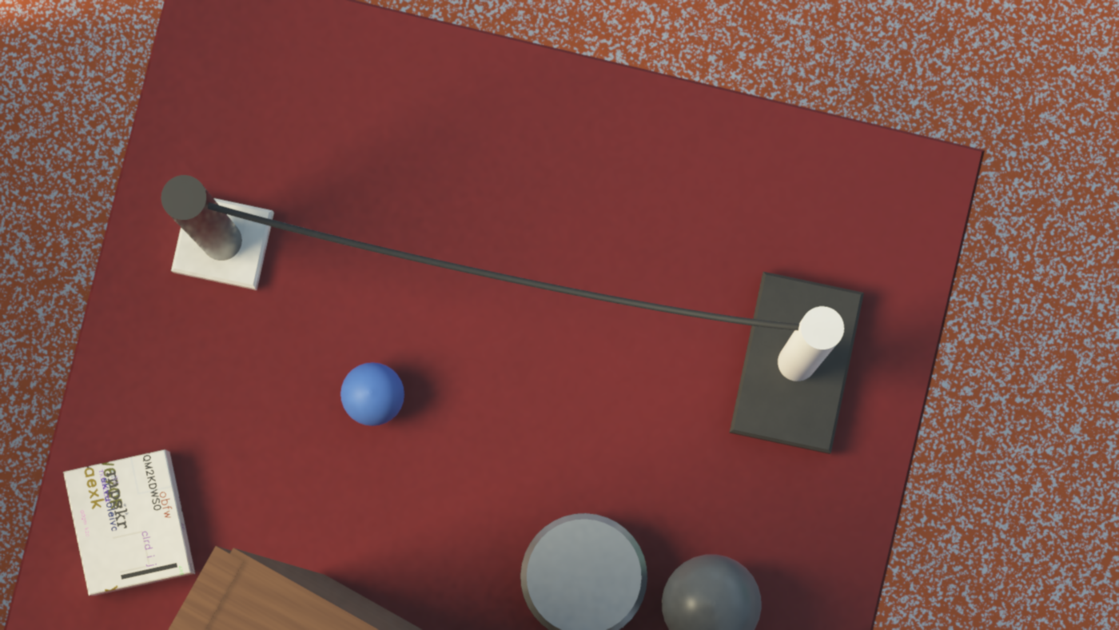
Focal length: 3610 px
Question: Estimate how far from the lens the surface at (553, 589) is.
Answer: 2.42 metres

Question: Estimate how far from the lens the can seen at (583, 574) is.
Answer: 2.42 metres

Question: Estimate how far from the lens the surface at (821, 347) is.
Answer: 2.19 metres

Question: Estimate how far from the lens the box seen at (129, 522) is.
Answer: 2.43 metres

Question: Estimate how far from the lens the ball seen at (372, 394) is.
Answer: 2.42 metres

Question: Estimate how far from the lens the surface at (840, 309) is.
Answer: 2.45 metres

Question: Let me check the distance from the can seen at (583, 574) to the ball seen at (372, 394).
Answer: 0.19 metres

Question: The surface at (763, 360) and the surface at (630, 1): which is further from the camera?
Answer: The surface at (630, 1)

